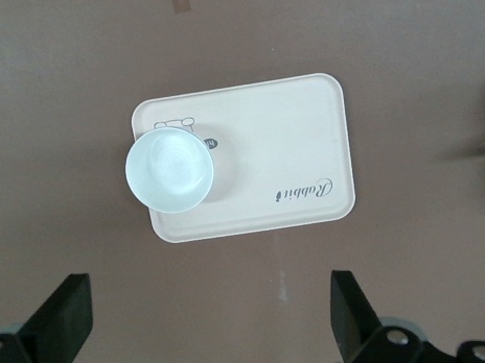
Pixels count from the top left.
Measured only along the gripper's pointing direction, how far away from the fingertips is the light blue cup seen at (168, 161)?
42.0cm
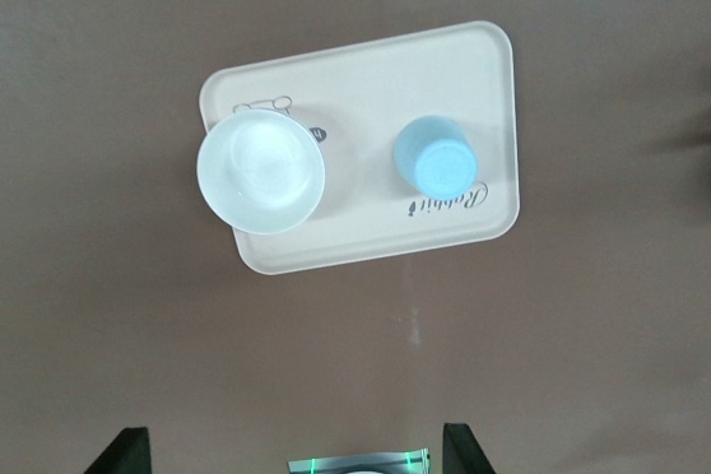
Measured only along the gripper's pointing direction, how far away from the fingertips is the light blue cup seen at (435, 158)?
27.3cm
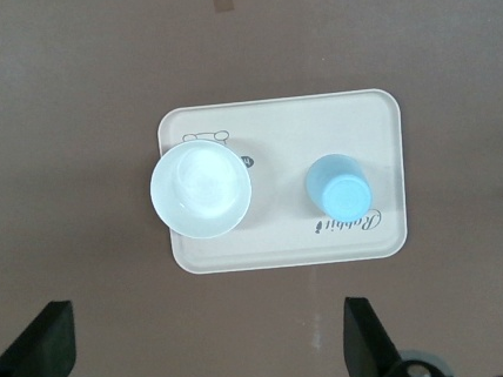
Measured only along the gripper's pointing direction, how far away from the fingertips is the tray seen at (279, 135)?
42.4cm
